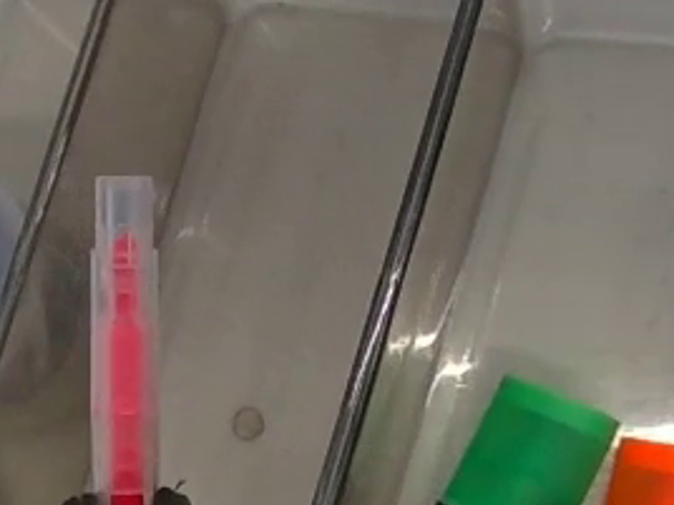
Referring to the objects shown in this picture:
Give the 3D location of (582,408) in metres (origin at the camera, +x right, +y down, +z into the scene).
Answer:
(0.051, 0.033, 0.217)

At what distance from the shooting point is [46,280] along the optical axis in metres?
0.22

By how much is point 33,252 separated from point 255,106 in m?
0.09

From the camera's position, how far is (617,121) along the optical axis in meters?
0.25

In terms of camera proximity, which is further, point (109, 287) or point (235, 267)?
point (235, 267)

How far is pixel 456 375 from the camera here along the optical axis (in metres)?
0.24

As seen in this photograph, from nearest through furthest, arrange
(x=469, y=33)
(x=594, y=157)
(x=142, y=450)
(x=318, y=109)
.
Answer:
1. (x=142, y=450)
2. (x=469, y=33)
3. (x=594, y=157)
4. (x=318, y=109)

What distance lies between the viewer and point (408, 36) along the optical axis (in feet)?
0.88

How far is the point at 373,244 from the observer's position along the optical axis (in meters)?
0.26

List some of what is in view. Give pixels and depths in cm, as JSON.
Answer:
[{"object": "pink pen", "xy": [116, 388], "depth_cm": 13.7}]

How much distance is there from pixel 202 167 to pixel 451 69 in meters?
0.10

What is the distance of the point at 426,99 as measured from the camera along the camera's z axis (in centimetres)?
26.3

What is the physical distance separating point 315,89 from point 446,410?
0.09 meters

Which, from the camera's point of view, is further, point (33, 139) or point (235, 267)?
point (33, 139)

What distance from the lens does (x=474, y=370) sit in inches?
9.45

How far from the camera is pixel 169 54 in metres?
0.25

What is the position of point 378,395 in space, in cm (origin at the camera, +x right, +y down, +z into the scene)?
(0.9, 3.2, 22.3)
